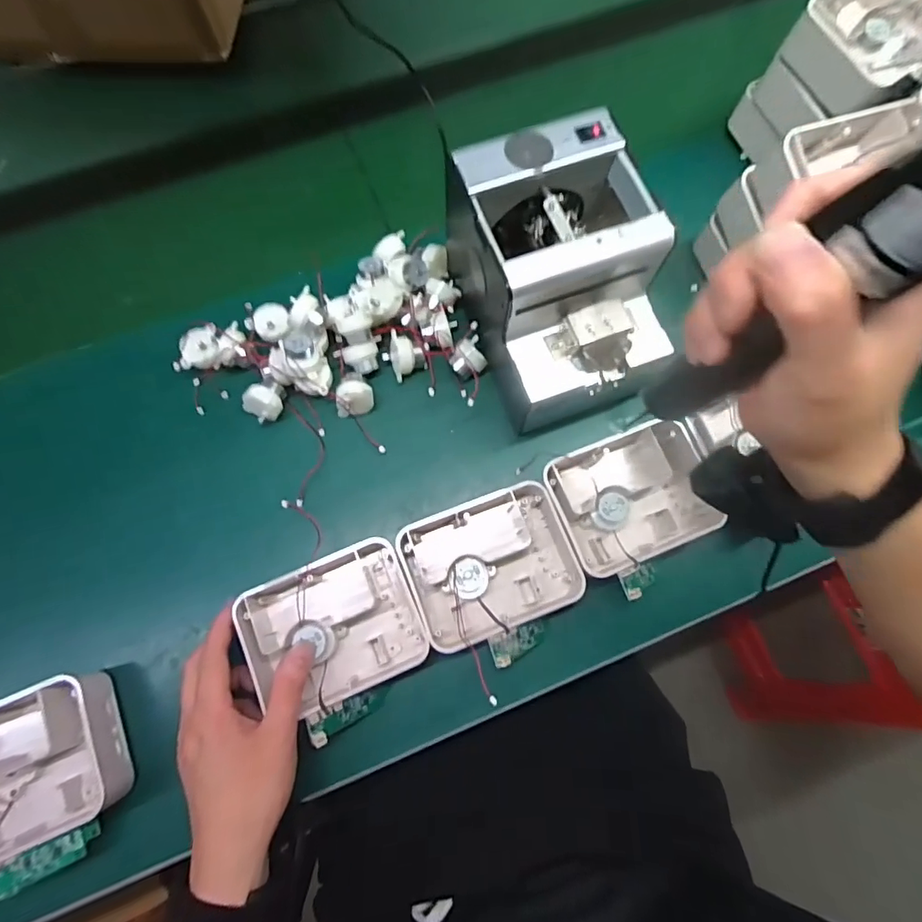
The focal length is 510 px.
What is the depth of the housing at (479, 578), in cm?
40.4
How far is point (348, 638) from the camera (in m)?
0.369
